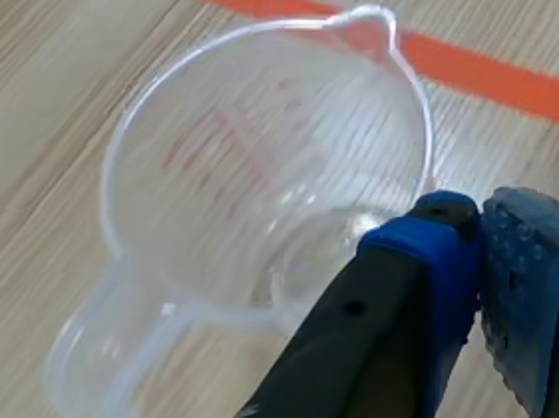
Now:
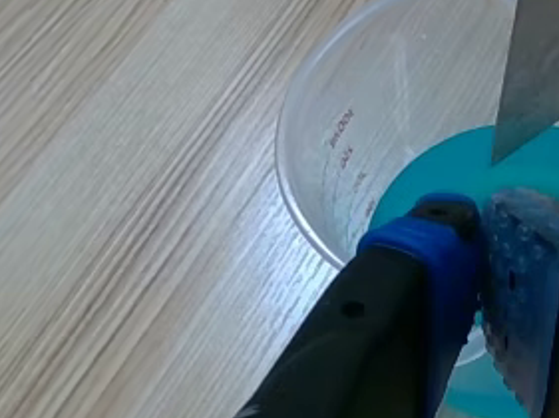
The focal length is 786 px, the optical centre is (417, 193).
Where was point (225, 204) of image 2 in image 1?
out of view
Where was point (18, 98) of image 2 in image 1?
out of view
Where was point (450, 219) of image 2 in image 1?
on the gripper
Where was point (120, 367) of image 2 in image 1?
out of view
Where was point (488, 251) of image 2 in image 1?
on the gripper
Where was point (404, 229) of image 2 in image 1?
on the gripper
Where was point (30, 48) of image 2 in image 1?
out of view
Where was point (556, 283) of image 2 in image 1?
on the gripper
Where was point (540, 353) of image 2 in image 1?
on the gripper
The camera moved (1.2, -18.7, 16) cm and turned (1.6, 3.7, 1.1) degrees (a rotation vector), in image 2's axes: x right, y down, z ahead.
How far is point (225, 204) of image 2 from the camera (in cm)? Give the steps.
Same point in image 1: out of view, so can't triangulate
Depth by eye ≈ 26.4 cm
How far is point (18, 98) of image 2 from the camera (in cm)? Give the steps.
Same point in image 1: out of view, so can't triangulate
Depth by eye ≈ 30.4 cm
